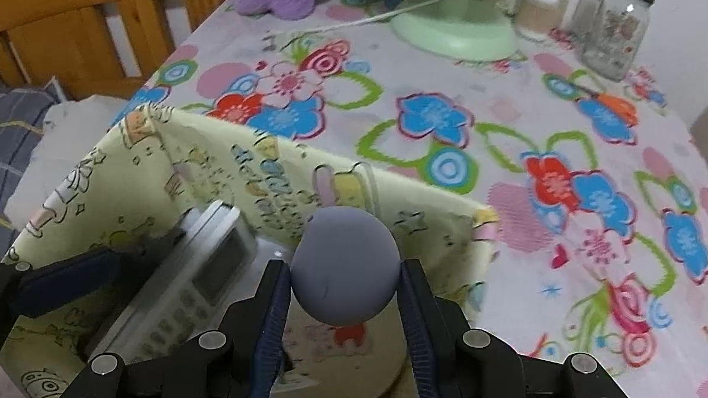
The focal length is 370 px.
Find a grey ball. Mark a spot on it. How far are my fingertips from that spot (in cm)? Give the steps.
Where the fingertips would meet: pixel (345, 279), depth: about 12.9 cm
Grey ball: pixel (344, 268), depth: about 11.4 cm
Ahead = object depth - fingertip depth = 11.4 - 12.9 = -1.5 cm
Right of the fingertips: about -0.1 cm
Down from the fingertips: about -0.8 cm
Straight-line distance = sqrt(ahead^2 + right^2 + down^2) = sqrt((-1.5)^2 + (-0.1)^2 + (-0.8)^2) = 1.7 cm
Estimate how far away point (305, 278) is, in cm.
11.6
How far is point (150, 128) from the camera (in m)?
0.186
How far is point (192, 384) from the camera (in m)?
0.062
